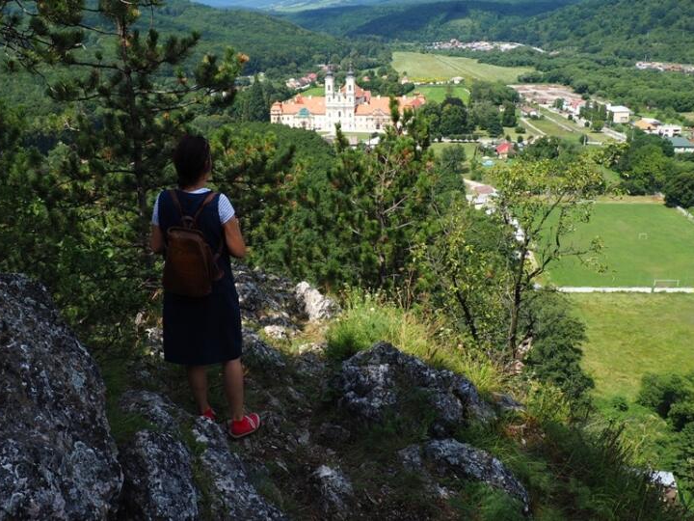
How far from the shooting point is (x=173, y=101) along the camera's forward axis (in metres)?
7.78

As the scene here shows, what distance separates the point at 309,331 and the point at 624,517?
4042 millimetres

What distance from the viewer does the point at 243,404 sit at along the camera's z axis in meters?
3.83

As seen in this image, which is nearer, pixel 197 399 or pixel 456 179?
pixel 197 399

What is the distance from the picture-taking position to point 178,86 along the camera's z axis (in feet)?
26.4

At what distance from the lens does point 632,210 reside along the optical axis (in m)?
61.2

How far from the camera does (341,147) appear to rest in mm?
11844

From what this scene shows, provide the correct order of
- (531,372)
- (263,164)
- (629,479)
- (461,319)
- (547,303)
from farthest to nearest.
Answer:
(547,303), (461,319), (263,164), (531,372), (629,479)

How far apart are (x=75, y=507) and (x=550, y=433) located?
3.62m

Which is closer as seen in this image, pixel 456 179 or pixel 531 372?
pixel 531 372

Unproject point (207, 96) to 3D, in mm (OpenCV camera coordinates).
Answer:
(-1971, -2308, 8033)

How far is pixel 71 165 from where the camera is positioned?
7.61m

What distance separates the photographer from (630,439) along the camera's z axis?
16.1ft

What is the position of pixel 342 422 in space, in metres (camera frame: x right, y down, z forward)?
(-0.04, 1.22, 4.37)

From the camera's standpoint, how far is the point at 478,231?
26.0 m

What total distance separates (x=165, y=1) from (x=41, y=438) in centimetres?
623

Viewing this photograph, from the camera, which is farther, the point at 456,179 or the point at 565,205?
the point at 456,179

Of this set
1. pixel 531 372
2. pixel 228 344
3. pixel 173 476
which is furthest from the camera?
pixel 531 372

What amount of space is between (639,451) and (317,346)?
3.01 meters

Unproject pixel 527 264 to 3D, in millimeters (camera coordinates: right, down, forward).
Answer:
(3174, 76, 10391)

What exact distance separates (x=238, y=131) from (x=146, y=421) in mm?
7359

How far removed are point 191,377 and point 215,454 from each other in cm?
66

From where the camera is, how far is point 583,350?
31600 millimetres
